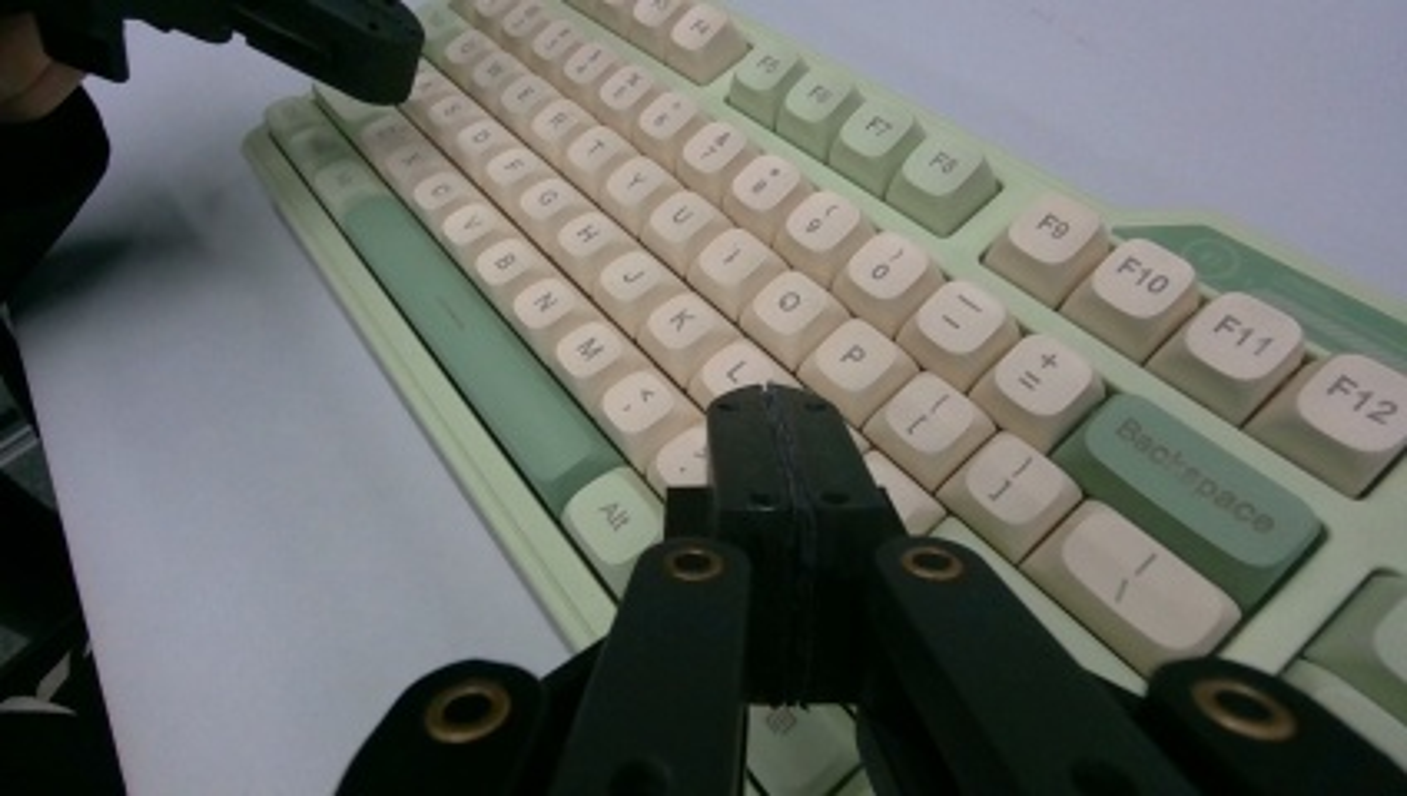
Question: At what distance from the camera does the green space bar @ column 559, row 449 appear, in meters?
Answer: Looks like 0.148m.

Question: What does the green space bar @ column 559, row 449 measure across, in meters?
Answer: Close to 0.018m.

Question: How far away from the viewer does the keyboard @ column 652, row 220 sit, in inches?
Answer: 6.8in, roughly.

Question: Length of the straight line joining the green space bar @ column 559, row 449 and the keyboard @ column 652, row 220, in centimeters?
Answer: About 6.2cm.

